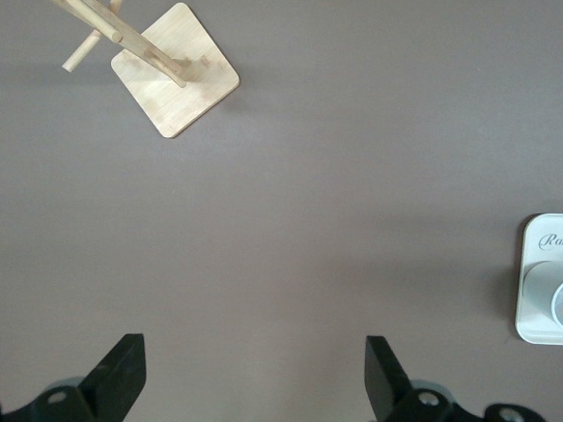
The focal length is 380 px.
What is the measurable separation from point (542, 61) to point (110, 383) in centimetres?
71.3

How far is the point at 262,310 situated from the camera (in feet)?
2.161

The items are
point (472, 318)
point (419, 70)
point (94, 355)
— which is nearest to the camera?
point (419, 70)

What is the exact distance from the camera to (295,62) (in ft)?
1.992

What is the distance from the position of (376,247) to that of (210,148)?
32.7 cm

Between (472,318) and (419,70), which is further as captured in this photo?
(472,318)

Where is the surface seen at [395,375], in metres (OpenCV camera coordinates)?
(0.036, 0.053, 0.119)

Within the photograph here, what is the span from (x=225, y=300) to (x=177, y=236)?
0.142 m

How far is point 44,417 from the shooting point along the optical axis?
3.83 inches

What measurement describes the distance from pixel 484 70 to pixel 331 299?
1.458 feet

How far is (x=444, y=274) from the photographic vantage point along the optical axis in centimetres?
63.0

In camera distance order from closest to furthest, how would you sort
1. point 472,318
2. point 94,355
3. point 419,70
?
point 419,70 < point 472,318 < point 94,355

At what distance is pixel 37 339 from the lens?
695 mm

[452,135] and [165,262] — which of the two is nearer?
[452,135]

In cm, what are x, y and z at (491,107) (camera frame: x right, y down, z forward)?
(33.3, -16.4, 59.5)

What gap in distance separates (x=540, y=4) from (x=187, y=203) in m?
0.636

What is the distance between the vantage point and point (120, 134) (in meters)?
0.641

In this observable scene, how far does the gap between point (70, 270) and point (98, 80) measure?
0.342 metres

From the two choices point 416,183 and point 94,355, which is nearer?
point 416,183

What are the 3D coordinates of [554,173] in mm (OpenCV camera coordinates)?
(439, -60, 600)

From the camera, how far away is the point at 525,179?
604 millimetres

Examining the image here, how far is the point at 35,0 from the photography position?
62.3cm

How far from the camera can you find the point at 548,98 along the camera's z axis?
58.7cm
